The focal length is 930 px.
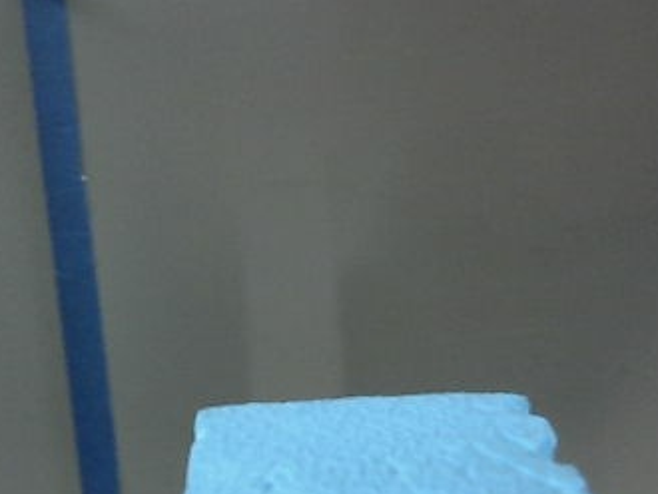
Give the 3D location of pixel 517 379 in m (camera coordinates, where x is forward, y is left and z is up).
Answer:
(0.220, -0.045, -0.031)

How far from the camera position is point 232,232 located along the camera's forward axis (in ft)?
0.709

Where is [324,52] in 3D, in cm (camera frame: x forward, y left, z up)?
(21.0, 0.1, 4.4)

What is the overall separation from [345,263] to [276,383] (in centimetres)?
3.3

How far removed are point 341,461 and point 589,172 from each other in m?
0.111

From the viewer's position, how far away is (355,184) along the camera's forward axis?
21.4cm

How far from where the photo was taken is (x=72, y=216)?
216 millimetres

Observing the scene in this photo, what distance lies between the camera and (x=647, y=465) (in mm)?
222

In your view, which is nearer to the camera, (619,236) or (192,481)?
(192,481)

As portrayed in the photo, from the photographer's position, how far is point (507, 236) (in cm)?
21.5

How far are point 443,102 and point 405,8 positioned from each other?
22 millimetres

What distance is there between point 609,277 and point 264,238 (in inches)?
3.16

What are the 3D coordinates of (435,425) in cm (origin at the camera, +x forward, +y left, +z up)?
(14.2, -1.6, -2.8)

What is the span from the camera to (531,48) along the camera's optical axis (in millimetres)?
209

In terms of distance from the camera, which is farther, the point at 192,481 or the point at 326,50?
the point at 326,50

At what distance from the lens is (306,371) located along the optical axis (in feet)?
0.723

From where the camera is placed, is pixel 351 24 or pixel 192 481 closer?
pixel 192 481

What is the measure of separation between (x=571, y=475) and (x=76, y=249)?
0.134 meters

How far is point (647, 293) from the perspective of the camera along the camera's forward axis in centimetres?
21.6

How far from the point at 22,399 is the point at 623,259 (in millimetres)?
146

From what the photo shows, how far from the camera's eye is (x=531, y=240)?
0.215m
